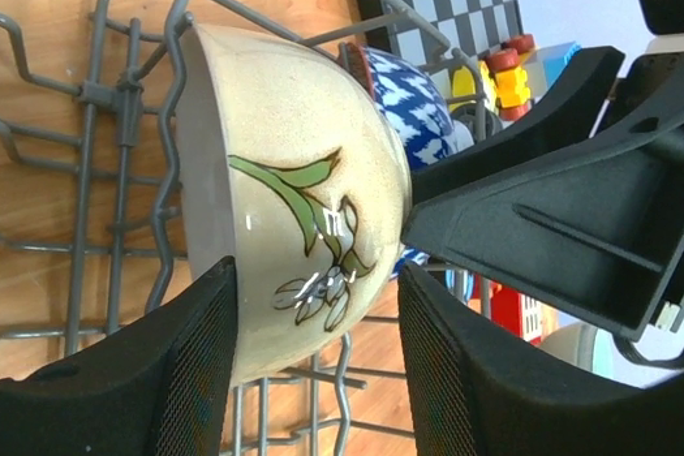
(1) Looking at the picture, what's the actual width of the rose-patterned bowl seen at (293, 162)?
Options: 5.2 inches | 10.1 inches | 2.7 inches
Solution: 2.7 inches
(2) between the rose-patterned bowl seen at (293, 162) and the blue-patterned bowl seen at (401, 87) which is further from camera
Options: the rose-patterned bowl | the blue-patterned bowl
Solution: the blue-patterned bowl
